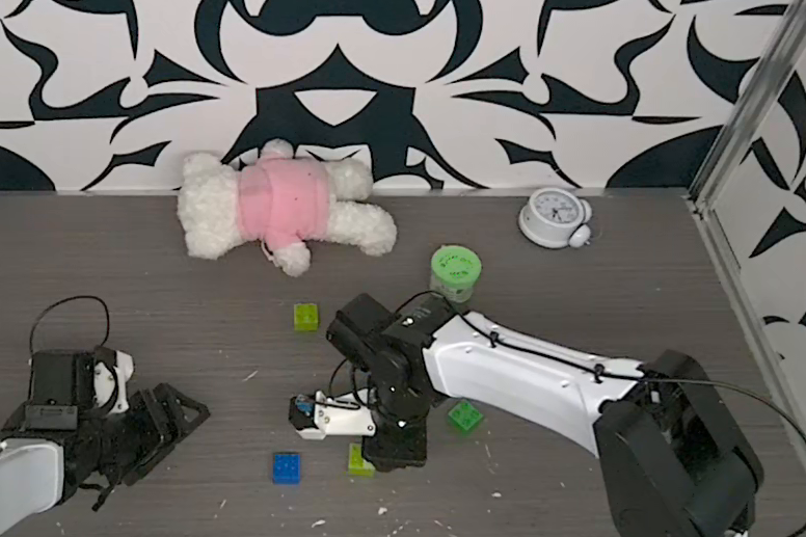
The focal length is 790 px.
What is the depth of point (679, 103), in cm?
115.8
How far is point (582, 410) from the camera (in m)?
0.55
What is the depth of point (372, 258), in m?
1.15
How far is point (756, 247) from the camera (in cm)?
115.6
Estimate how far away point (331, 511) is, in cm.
91.0
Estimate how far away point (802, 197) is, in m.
1.05
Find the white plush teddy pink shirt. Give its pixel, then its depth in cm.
(285, 204), 109.6 cm
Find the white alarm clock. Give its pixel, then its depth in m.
(549, 216), 1.159 m
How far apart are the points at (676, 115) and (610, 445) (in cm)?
83.8
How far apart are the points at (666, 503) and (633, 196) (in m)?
0.84
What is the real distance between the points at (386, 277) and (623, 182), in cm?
45.2
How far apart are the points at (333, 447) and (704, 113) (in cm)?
74.8
